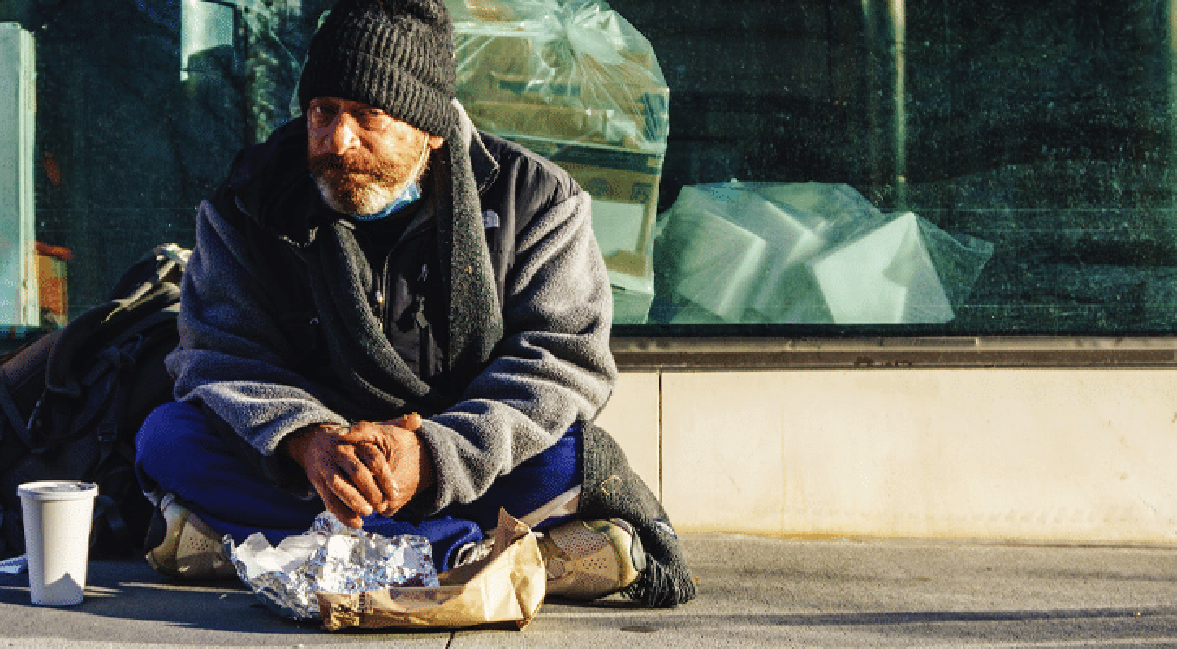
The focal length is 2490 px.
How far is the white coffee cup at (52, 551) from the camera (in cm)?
541.0
